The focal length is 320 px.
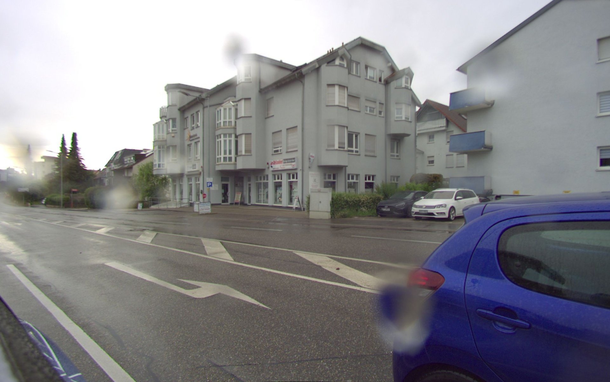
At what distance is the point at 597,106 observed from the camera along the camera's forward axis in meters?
15.7

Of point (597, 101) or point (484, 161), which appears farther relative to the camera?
point (484, 161)

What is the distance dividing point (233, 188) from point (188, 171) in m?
5.16

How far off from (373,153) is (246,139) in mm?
10559

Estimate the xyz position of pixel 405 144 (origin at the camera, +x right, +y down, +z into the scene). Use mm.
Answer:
(9681, -4076, 29172)

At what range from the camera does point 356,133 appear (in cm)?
2535

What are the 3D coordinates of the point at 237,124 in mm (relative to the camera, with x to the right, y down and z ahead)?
(-5182, -5255, 26267)

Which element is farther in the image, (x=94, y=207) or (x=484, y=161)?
(x=94, y=207)

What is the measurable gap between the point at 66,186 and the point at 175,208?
67512 mm

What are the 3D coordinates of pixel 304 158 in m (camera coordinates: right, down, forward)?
(0.28, -2.16, 21.99)

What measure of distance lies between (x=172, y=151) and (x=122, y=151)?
46.3m

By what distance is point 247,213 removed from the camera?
22.5m

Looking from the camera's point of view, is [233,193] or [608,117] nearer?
[608,117]

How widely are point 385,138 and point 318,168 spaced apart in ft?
26.8

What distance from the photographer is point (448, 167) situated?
125 ft

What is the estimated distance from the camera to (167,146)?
3325cm

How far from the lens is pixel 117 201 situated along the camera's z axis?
4053cm

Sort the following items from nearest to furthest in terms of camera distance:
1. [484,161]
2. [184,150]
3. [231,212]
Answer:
[484,161]
[231,212]
[184,150]

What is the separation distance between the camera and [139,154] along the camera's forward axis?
241 feet

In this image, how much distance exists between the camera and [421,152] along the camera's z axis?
40098mm

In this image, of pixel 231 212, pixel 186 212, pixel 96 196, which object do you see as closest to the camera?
pixel 231 212

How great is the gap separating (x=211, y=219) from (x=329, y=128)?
10.0 meters

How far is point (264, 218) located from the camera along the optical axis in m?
18.5
